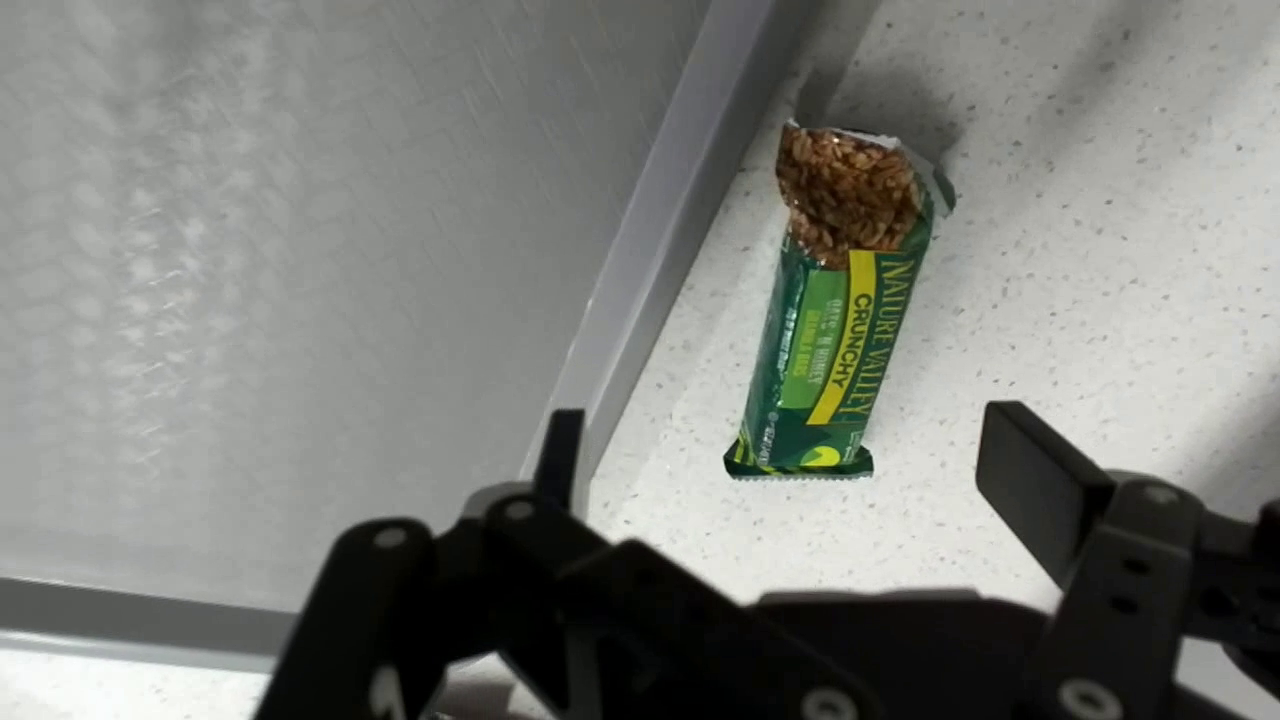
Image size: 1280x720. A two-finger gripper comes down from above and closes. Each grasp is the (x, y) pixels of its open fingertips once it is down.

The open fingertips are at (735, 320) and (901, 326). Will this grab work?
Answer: Yes

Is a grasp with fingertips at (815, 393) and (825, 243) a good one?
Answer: No

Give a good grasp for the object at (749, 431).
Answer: [[704, 310], [934, 318]]

